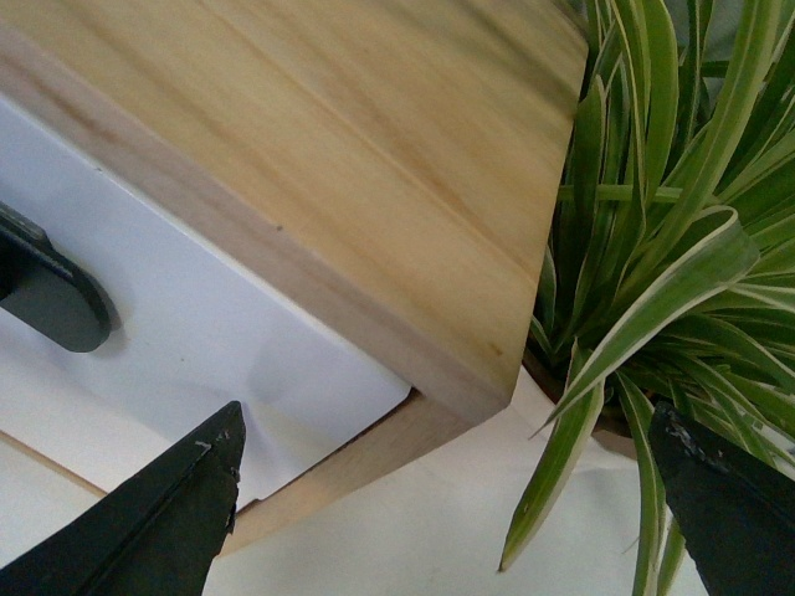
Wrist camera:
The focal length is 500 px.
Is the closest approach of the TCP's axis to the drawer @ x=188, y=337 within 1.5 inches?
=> No.
